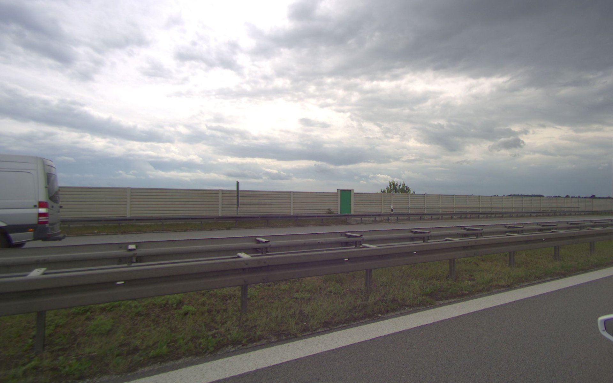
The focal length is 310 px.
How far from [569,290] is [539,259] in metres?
2.62

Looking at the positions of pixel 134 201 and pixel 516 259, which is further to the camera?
pixel 134 201

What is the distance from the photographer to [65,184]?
869 cm

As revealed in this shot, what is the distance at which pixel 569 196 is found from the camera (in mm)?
41910

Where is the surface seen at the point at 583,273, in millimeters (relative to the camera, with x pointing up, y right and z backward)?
(-1521, 5492, -6281)

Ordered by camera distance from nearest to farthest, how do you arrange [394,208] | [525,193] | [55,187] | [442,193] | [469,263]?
[469,263] < [55,187] < [394,208] < [442,193] < [525,193]

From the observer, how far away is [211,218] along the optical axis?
1939 centimetres

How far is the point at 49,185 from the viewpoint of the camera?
335 inches

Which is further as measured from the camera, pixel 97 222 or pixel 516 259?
pixel 97 222

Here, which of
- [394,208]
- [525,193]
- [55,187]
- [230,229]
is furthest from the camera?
[525,193]

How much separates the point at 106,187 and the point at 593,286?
37.8 feet

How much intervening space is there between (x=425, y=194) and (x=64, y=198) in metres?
25.9

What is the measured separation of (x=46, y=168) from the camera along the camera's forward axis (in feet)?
27.9

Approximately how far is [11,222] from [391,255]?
946 cm

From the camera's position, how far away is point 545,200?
127 ft

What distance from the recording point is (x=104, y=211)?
9070 millimetres

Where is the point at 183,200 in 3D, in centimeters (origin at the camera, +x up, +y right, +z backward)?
(-39, -741, -1859)

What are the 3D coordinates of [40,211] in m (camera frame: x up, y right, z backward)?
(-0.44, -7.11, -8.34)

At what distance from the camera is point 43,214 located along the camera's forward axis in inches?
329

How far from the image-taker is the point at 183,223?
1762cm

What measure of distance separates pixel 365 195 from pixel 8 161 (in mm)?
20913

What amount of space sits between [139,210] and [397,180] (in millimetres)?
27990

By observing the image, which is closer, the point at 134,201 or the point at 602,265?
the point at 602,265
